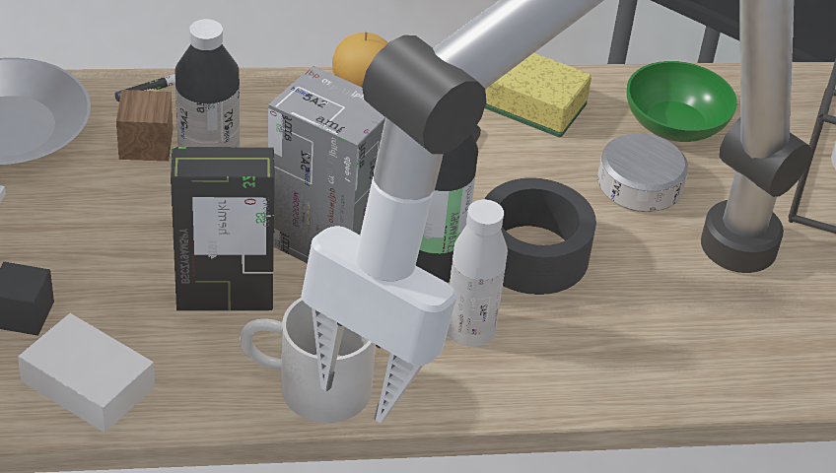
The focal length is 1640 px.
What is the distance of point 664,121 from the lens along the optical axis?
5.548ft

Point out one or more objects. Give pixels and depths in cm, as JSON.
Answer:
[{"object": "block", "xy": [87, 371], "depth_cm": 135.4}, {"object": "can", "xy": [642, 172], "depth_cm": 158.2}]

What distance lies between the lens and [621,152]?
1.602 m

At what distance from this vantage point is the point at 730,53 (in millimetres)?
3153

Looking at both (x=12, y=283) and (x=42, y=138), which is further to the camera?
(x=42, y=138)

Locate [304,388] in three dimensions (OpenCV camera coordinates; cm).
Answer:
(-9.4, 12.5, 135.2)

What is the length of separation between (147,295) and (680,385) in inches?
18.83

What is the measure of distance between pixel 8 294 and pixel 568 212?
51.2cm

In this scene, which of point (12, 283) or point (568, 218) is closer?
point (12, 283)

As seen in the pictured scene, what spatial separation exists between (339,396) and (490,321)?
0.162 meters

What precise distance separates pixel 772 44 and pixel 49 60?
192.5 cm

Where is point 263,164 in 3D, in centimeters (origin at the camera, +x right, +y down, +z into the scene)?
(-12.8, -6.0, 136.5)

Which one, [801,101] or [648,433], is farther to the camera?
[801,101]

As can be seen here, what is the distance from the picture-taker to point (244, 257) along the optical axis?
141.5cm

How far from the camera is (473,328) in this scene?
4.701ft

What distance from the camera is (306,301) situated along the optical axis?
3.888ft

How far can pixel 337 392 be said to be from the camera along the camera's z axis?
135.0 cm

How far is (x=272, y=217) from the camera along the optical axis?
4.543 feet
